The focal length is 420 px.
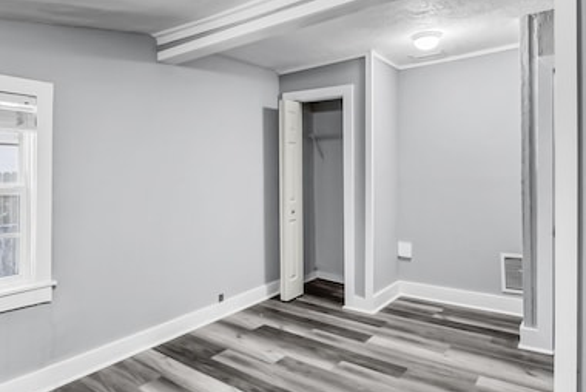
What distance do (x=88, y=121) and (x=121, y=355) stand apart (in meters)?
1.74

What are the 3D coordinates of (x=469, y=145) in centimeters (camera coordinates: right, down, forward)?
(174, -51, 431)

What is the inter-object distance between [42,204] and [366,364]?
2.50m

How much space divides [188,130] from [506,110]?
9.80 feet

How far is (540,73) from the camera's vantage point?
3.31 m

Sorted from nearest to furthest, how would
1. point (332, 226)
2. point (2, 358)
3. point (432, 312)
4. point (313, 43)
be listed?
point (2, 358), point (313, 43), point (432, 312), point (332, 226)

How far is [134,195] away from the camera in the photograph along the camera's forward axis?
3.15 meters

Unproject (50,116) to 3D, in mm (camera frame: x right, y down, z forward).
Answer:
(-1591, -520, 2574)

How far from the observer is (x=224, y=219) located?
4.01 m

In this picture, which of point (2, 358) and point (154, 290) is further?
point (154, 290)

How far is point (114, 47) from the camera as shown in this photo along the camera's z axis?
115 inches

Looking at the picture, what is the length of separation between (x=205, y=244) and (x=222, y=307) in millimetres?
657

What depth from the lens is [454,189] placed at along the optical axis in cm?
442

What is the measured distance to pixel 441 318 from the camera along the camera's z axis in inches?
161

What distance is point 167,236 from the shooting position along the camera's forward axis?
3.43 metres

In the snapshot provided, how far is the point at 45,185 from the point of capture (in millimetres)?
2576

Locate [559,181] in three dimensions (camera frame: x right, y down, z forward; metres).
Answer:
(1.04, -0.06, 1.74)

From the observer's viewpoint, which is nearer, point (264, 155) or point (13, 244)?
point (13, 244)

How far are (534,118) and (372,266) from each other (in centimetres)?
188

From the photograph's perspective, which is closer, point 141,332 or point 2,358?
point 2,358

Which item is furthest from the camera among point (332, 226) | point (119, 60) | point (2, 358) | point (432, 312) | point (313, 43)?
point (332, 226)

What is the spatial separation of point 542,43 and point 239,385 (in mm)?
3305

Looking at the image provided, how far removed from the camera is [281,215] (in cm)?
447
